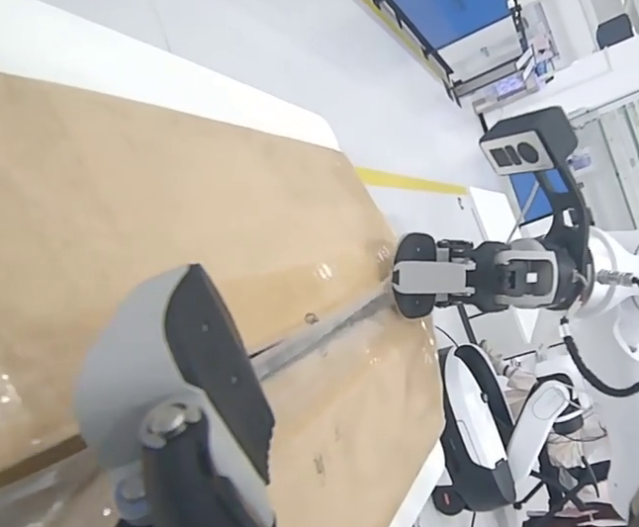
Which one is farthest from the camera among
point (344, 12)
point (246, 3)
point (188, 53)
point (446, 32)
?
point (446, 32)

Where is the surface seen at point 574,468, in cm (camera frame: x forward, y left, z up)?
(230.9, -136.7, -113.7)

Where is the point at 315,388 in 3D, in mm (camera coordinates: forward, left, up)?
(232, 2, -60)

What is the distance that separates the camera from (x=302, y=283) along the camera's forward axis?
0.24 m

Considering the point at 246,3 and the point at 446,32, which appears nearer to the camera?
the point at 246,3

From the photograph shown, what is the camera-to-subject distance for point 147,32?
161.5cm

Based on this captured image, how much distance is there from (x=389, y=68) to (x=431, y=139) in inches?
29.03

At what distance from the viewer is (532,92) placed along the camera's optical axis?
5.34 m

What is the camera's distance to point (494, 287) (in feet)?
0.98

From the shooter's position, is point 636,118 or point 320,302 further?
point 636,118

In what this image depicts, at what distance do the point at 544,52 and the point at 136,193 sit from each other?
6.40m

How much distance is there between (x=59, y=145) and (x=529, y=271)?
26.4 cm

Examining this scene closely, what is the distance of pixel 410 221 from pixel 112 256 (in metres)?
2.96

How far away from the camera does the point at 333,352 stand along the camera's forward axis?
25.2cm

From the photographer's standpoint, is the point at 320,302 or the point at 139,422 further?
the point at 320,302

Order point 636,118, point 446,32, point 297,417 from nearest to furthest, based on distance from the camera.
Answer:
point 297,417, point 446,32, point 636,118

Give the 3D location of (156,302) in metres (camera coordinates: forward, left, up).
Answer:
(0.100, 0.031, -0.008)

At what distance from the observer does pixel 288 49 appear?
238.9 centimetres

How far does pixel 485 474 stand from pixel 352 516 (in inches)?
76.69

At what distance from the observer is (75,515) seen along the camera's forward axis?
124mm

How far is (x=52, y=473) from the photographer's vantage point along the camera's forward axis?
124mm

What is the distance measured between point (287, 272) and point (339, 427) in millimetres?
84

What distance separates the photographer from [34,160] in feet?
0.55
